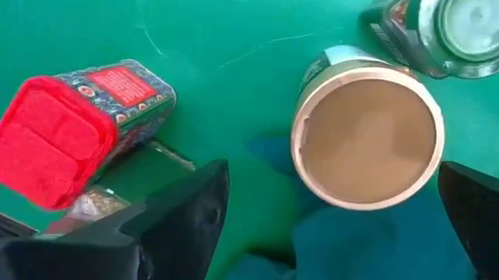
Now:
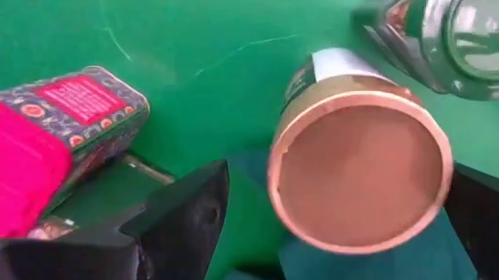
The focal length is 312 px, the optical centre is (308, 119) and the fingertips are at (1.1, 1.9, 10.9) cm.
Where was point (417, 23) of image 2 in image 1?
[415, 15]
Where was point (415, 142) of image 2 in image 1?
[412, 112]
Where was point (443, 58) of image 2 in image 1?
[437, 42]
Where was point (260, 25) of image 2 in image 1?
[278, 25]
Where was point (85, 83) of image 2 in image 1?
[124, 73]
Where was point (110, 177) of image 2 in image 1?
[139, 160]
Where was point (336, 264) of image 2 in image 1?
[343, 240]
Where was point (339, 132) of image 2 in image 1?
[350, 102]
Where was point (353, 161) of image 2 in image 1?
[361, 129]
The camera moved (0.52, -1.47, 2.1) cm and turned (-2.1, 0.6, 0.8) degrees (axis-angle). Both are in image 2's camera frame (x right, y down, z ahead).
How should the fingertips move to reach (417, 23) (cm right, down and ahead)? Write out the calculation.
In image 1: (415, 15)
Lens distortion: small
Corrected for the turn = (415, 15) rotated by (2.1, -0.6, -0.8) degrees = (411, 1)
Disparity in y = 1 − 23 = -22 px
Pixels from centre = 1 − 119 = -118 px
Depth = (focal length × move down − pixels from centre × move ahead) ÷ disparity = (312 × (-1.47) − (-118) × 2.1) ÷ (-22) = (-458.64 − (-247.8)) ÷ (-22) = -210.84 ÷ (-22) = 9.6 cm
Right of the camera = (x − centre x) × depth ÷ focal length = (417 − 308) × 9.6 ÷ 312 = 3.4 cm
Down from the camera = (y − centre y) × depth ÷ focal length = (23 − 119) × 9.6 ÷ 312 = -3.0 cm
Offset = (right, down, depth) − fingertips = (3.4, -3.0, 9.6) − (1.1, 1.9, 10.9) = (2.3, -4.9, -1.3) cm
Would closing now pinch that exact spot? no
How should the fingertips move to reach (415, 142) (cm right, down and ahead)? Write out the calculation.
In image 1: (412, 112)
Lens distortion: small
Corrected for the turn = (412, 112) rotated by (2.1, -0.6, -0.8) degrees = (408, 99)
Disparity in y = 99 − 142 = -43 px
Pixels from centre = 99 − 119 = -20 px
Depth = (focal length × move down − pixels from centre × move ahead) ÷ disparity = (312 × (-1.47) − (-20) × 2.1) ÷ (-43) = (-458.64 − (-42)) ÷ (-43) = -416.64 ÷ (-43) = 9.7 cm
Right of the camera = (x − centre x) × depth ÷ focal length = (415 − 308) × 9.7 ÷ 312 = 3.3 cm
Down from the camera = (y − centre y) × depth ÷ focal length = (142 − 119) × 9.7 ÷ 312 = 0.7 cm
Offset = (right, down, depth) − fingertips = (3.3, 0.7, 9.7) − (1.1, 1.9, 10.9) = (2.2, -1.2, -1.2) cm
Would closing now pinch that exact spot? maybe
